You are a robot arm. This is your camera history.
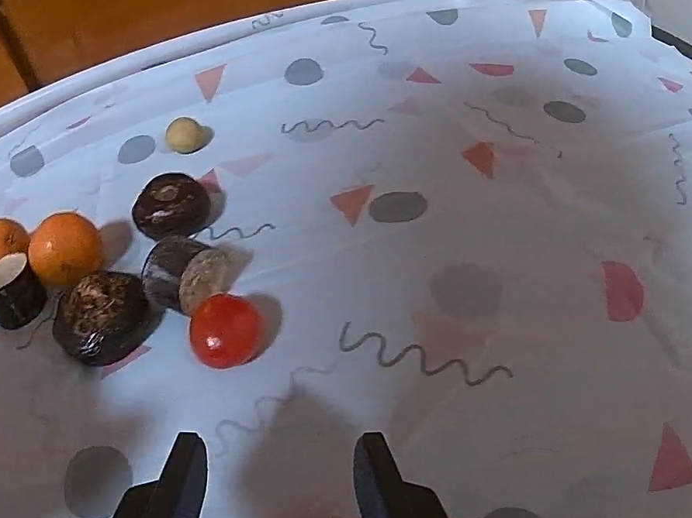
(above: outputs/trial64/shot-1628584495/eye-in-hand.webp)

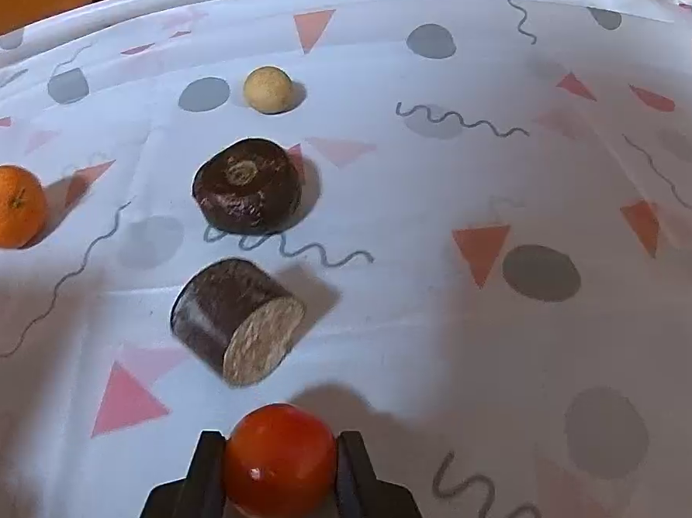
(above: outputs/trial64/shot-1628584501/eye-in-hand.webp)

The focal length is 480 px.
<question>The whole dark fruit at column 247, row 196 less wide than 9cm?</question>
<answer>yes</answer>
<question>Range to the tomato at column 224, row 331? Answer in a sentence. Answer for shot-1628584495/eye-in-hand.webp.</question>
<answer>It's 18.0cm away.</answer>
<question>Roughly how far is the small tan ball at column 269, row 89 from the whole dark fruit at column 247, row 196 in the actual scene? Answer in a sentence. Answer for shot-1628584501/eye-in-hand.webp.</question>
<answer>My estimate is 8.9cm.</answer>
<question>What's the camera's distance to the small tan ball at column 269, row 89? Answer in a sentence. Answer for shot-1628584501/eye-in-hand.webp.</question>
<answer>Its depth is about 22.4cm.</answer>
